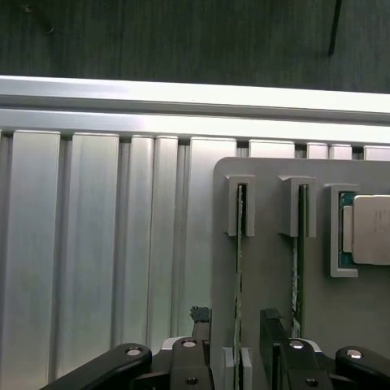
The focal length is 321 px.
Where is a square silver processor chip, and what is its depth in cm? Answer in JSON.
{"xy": [380, 230], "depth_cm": 19.7}
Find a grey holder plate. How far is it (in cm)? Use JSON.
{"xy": [367, 325], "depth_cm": 20.8}
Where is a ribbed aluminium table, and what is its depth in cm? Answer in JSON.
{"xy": [82, 243], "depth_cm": 21.1}
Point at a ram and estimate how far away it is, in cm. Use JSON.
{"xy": [240, 243], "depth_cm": 18.5}
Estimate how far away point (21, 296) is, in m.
0.208
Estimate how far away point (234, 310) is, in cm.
20.7
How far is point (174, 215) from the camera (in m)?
0.214
